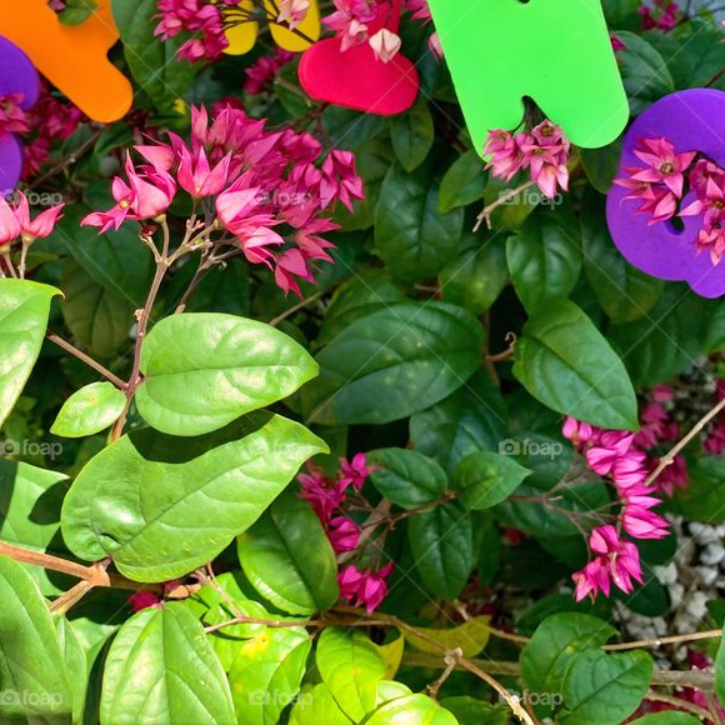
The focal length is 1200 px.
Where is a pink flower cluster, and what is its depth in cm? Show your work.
Pixel: (244, 189)
Edge pixels: (124, 166), (351, 206)
Span in pixels = √((351 − 124)² + (206 − 166)²) = 230 px
Actual span ≈ 7.6 cm
Depth = focal length × actual span ÷ span in pixels = 1200 × 7.6 ÷ 230 = 39.7 cm
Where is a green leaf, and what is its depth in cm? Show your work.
Pixel: (181, 494)
Edge pixels: (66, 539), (321, 441)
Span in pixels = √((321 − 66)² + (539 − 441)²) = 273 px
Actual span ≈ 8.2 cm
Depth = focal length × actual span ÷ span in pixels = 1200 × 8.2 ÷ 273 = 36.0 cm
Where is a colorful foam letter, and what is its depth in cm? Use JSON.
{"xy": [531, 41], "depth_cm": 39.9}
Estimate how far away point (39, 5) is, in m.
0.488
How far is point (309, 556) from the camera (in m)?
0.399
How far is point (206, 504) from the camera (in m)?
0.356
